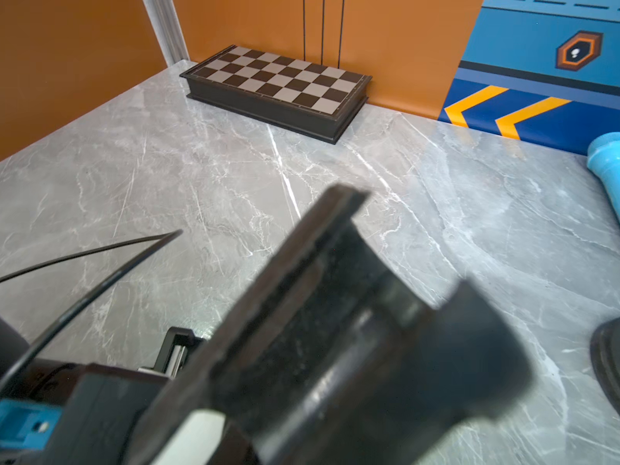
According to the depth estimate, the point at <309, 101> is 41.3 cm from the camera.
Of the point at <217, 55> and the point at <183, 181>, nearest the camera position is the point at <183, 181>.
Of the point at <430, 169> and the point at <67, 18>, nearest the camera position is the point at <430, 169>.
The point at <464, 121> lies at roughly 46.8 cm from the camera.
